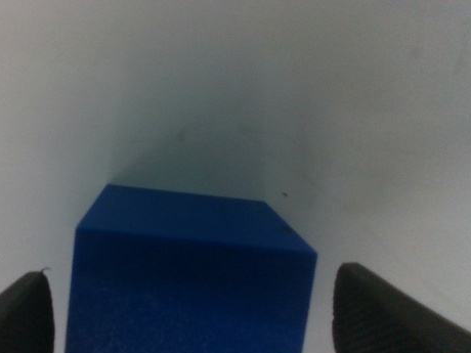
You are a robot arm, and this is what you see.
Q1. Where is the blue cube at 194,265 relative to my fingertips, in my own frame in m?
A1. Left by 0.001 m / up by 0.017 m / back by 0.012 m.

